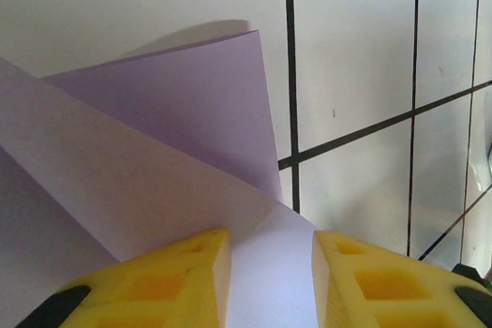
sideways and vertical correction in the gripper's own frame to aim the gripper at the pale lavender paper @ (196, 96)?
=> Move the gripper 21 millimeters to the left and 30 millimeters up.
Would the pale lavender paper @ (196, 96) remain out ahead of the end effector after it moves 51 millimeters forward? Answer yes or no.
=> No
